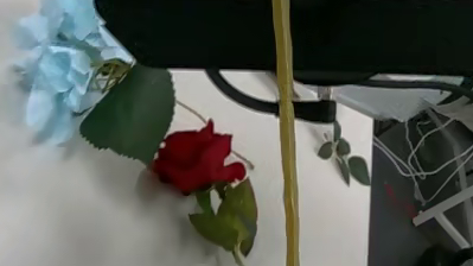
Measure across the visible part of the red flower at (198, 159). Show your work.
Real size ~ 7.4 cm
Edge pixels: (156, 173), (230, 149)
Apparent size = sqrt((230 - 156)**2 + (173 - 149)**2) = 78 px
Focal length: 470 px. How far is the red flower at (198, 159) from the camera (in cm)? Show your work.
Depth = focal length * real size / apparent size = 470 * 7.4 / 78 = 44.6 cm
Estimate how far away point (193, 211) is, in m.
0.472
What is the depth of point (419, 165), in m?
3.475
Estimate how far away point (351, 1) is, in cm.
11.5
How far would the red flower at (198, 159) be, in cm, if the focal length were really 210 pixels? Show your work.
Depth = focal length * real size / apparent size = 210 * 7.4 / 78 = 19.9 cm
